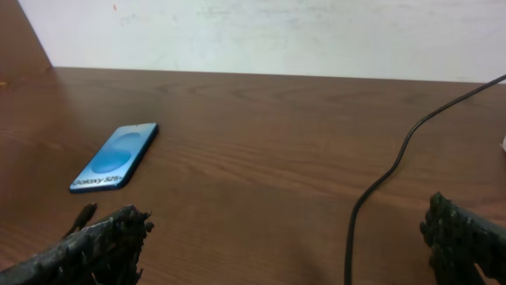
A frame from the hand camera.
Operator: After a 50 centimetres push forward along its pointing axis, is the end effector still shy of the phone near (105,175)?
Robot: No.
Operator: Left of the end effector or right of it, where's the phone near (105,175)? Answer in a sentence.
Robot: To center on the phone near (105,175), the arm must translate left.
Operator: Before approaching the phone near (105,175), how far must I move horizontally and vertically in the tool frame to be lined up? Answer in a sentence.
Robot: To line the gripper up with the phone near (105,175) in its own frame, it should move 23.3 centimetres left and 14.7 centimetres down.
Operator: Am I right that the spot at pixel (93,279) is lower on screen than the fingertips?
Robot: Yes.
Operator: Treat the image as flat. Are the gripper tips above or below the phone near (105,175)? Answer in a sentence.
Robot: In the image, the gripper tips are below the phone near (105,175).
